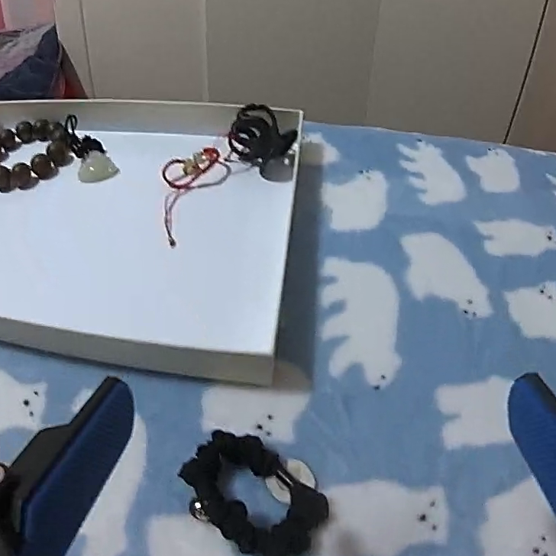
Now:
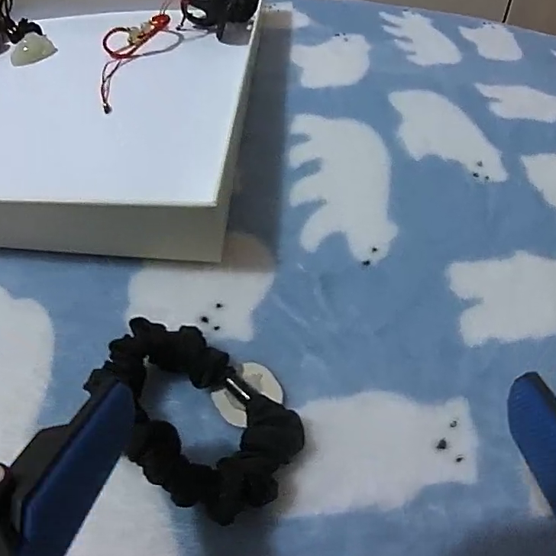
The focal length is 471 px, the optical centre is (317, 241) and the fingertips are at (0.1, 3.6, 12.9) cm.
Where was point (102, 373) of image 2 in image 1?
[189, 465]
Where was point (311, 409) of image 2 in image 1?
[334, 492]
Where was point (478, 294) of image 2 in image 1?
[458, 410]
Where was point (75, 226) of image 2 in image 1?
[159, 356]
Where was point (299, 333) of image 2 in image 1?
[327, 438]
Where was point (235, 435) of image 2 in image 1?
[283, 508]
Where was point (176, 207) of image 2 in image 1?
[242, 353]
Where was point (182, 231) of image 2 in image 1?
[243, 365]
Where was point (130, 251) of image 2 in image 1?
[201, 374]
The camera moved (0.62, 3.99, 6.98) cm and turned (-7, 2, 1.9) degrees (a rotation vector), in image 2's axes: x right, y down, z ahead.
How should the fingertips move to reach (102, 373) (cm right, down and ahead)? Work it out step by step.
Same point in image 1: (189, 465)
Lens distortion: noticeable, but triangulation still works here
Without the rotation = (189, 465) rotated by (7, -2, -1.9) degrees = (184, 404)
Parallax in x = 184 - 102 = 82 px
Pixels from centre = 184 - 317 = -133 px
Depth = (focal length * move right - pixels from centre * move ahead) / parallax = (471 * 0.62 - (-133) * 6.98) / 82 = (292.02 - (-928.34)) / 82 = 1220.36 / 82 = 14.9 cm
Right of the camera ~ -7.6 cm
Down from the camera ~ 4.7 cm
From the fingertips = (right, down, depth) - fingertips = (-7.6, 4.7, 14.9) - (0.1, 3.6, 12.9) = (-7.7, 1.1, 2.0) cm
Between the fingers? no
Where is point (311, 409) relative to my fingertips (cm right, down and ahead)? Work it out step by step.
Same point in image 1: (334, 492)
Lens distortion: too large to triangulate
Depth by eye ~ 15.2 cm
Right of the camera ~ -0.2 cm
Down from the camera ~ 5.7 cm
From the fingertips = (right, down, depth) - fingertips = (-0.2, 5.7, 15.2) - (0.1, 3.6, 12.9) = (-0.3, 2.1, 2.3) cm
Between the fingers? no
